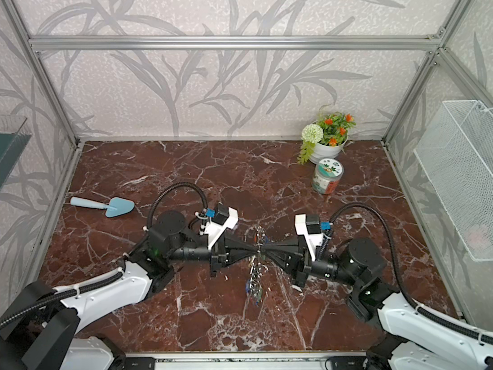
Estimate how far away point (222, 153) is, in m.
1.20
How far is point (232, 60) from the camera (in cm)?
104.4
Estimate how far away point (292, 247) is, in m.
0.68
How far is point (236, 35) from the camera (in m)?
0.97
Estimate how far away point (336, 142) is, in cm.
106.4
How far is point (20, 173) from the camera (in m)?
0.97
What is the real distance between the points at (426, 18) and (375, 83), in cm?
23.4
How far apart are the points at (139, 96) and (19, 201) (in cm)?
49.7
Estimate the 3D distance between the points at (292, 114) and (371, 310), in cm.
75.9
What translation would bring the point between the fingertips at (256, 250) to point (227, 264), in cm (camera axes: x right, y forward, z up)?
-6.1, -0.8, -2.7
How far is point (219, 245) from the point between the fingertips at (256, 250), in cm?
9.1
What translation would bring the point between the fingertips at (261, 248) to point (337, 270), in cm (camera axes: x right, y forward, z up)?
14.7, -4.8, -3.3
